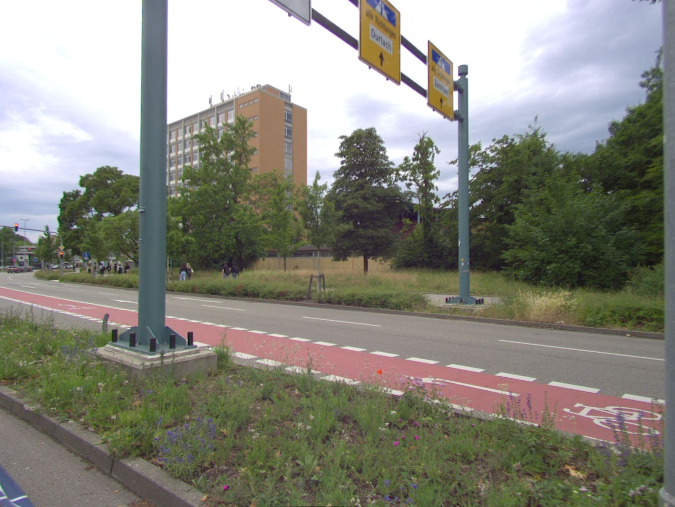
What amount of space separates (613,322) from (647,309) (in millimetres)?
765

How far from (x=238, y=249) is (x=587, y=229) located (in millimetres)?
29636

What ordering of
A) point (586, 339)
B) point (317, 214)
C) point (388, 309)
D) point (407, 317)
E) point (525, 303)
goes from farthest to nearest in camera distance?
point (317, 214), point (388, 309), point (407, 317), point (525, 303), point (586, 339)

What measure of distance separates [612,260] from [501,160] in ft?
45.0

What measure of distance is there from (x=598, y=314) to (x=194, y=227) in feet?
112

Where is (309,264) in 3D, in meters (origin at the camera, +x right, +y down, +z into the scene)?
(-3.25, 1.15, 46.94)

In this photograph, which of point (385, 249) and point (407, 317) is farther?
point (385, 249)

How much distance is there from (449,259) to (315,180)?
55.3 ft

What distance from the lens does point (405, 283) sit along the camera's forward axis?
2481cm

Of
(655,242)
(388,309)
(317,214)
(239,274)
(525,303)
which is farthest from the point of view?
(239,274)

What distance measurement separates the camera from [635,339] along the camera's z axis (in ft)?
31.5

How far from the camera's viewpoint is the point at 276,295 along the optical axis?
18.9m

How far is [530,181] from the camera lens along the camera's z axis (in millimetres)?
26337

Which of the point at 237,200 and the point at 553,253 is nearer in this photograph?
the point at 553,253

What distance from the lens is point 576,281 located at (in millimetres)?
18927

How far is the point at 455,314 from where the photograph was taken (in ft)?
43.5

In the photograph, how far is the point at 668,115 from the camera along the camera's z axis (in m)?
2.04

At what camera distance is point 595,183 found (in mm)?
27699

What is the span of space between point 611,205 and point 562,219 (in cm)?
444

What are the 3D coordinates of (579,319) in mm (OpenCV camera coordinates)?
(6210, 1647, 11173)

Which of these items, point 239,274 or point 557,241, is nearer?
point 557,241

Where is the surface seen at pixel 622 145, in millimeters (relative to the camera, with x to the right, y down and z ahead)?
(18578, -6828, 28378)

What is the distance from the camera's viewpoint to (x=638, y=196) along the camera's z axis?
23724 mm
